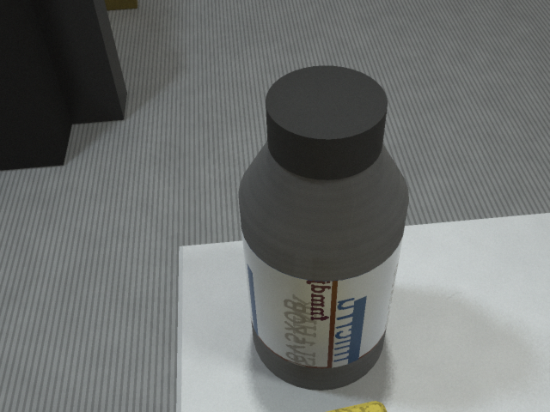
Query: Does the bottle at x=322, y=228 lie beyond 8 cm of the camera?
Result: Yes.
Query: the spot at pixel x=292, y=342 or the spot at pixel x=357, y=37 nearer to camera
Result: The spot at pixel x=292, y=342.
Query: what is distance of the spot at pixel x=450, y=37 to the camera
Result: 169.9 cm.
